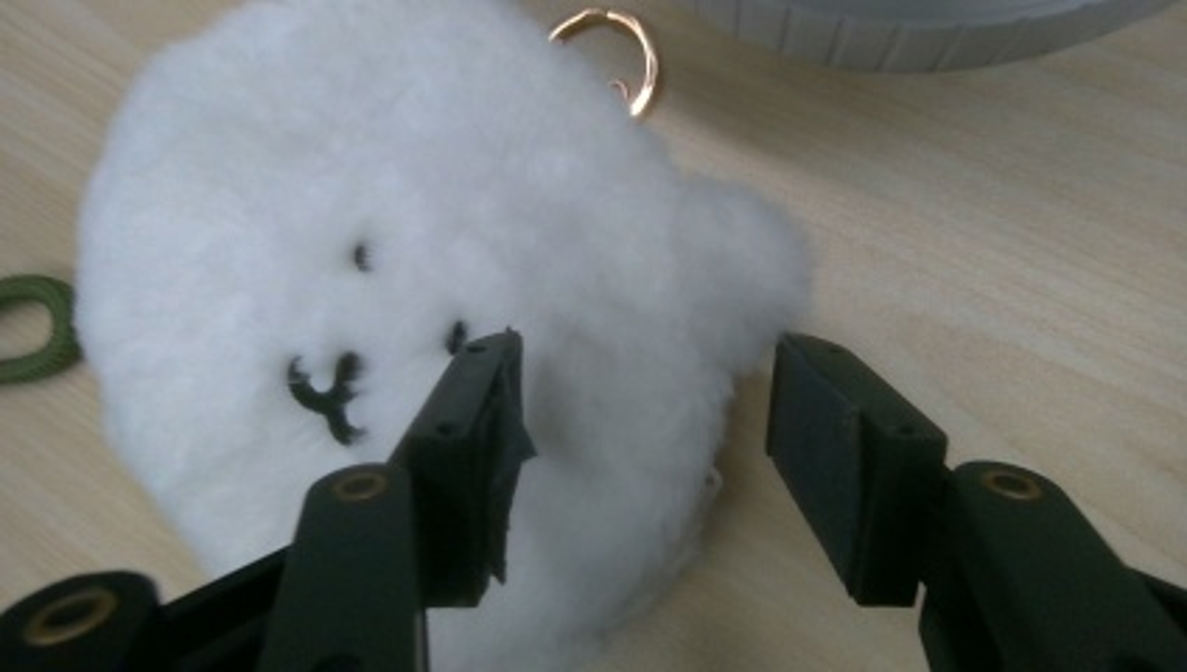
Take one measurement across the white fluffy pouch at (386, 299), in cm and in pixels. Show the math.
Actual size ≈ 15.5 cm
Endpoints: (100, 166), (711, 451)
Size in the image = √((711 − 100)² + (451 − 166)²) = 674 px
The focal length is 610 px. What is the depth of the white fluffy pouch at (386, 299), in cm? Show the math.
Depth = focal length × actual size / size in the image = 610 × 15.5 / 674 = 14.0 cm
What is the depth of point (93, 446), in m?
0.162
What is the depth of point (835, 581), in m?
0.123
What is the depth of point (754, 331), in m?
0.106
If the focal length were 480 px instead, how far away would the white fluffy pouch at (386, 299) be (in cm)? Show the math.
Depth = focal length × actual size / size in the image = 480 × 15.5 / 674 = 11.0 cm
